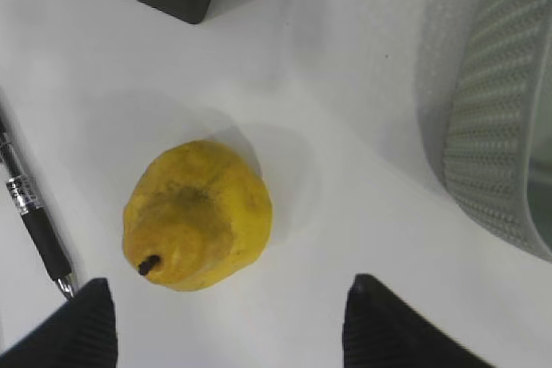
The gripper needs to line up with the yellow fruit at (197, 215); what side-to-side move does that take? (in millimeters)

Left: 11 millimeters.

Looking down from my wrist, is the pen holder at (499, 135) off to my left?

No.

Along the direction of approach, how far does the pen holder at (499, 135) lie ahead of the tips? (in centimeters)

9.2 centimeters.

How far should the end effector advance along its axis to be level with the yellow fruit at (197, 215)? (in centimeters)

7.7 centimeters.

